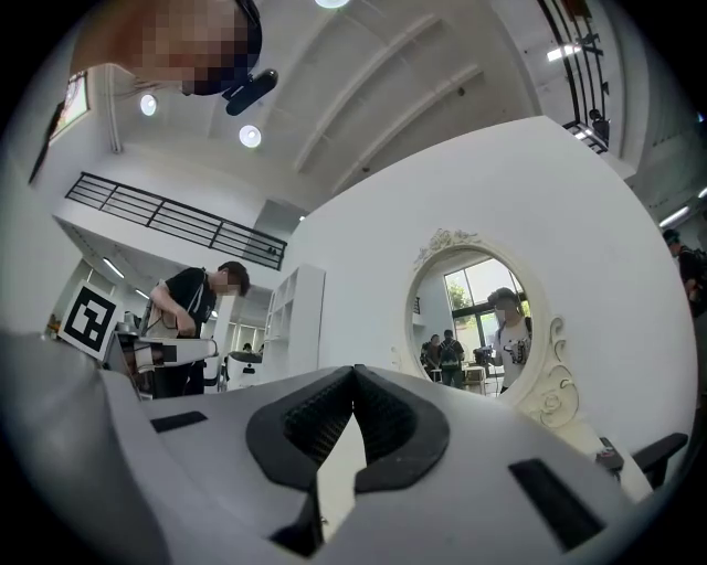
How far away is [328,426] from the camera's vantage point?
7.5 centimetres

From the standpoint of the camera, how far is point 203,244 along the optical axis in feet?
8.687

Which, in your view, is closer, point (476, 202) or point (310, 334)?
point (476, 202)

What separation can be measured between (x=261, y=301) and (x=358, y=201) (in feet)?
11.681

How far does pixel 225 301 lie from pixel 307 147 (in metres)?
4.490

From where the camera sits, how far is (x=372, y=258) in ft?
3.415

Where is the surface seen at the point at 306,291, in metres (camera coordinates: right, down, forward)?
(-0.399, 0.073, 1.355)

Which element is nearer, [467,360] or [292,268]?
[467,360]

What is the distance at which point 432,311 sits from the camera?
65.4cm

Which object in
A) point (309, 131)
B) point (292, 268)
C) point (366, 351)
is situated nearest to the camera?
point (366, 351)

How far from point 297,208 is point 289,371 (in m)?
4.726

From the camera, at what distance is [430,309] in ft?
2.176

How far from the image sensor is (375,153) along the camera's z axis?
401.0cm

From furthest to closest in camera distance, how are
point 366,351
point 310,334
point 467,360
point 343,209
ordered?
1. point 343,209
2. point 310,334
3. point 366,351
4. point 467,360

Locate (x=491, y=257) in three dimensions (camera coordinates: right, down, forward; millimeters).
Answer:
(498, -93, 508)

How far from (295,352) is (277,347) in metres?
0.629

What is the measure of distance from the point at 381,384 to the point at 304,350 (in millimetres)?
1241

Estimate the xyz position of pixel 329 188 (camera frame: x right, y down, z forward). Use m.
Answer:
(-0.845, -3.247, 5.219)

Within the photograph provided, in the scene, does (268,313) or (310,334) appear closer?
(310,334)

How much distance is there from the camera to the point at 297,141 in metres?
3.721

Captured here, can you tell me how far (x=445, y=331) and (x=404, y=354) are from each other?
186 millimetres

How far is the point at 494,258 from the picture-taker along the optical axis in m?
0.497

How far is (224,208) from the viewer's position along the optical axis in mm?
3231
